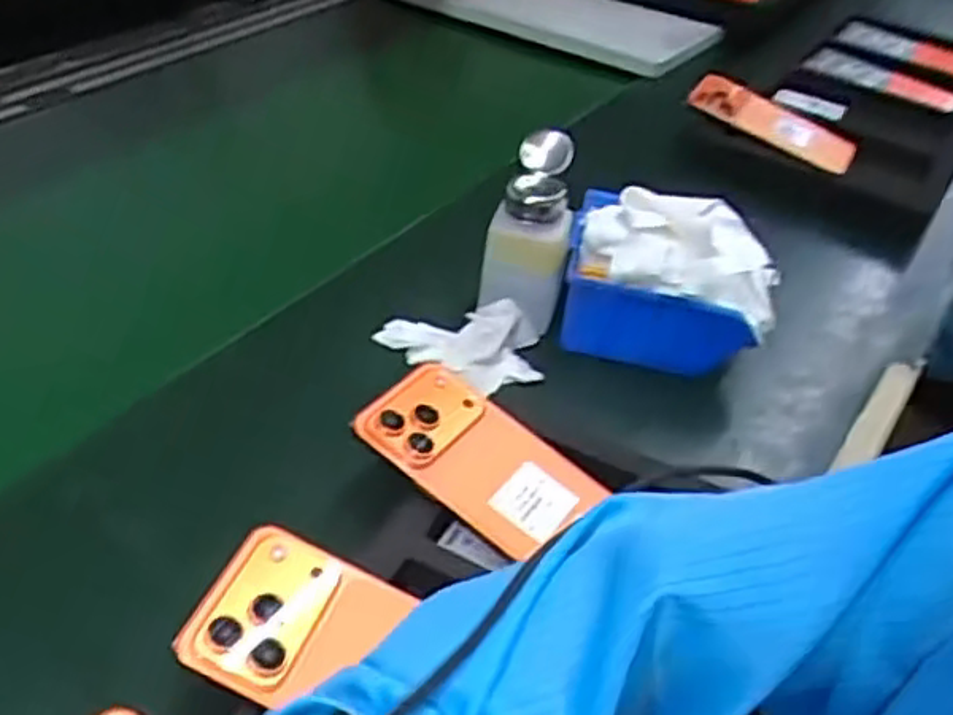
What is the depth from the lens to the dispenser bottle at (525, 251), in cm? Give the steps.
Edge pixels: (560, 130), (517, 347)
Actual size across the view ~ 15.2 cm
Size in the image = sqrt((560 - 517)**2 + (347 - 130)**2) = 221 px
Focal length ~ 930 px
Distance = focal length * actual size / size in the image = 930 * 15.2 / 221 = 64.0 cm
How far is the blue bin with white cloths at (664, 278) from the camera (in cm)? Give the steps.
Edge pixels: (567, 281), (779, 281)
Actual size across the view ~ 14.8 cm
Size in the image = 779 - 567 = 212 px
Distance = focal length * actual size / size in the image = 930 * 14.8 / 212 = 64.9 cm
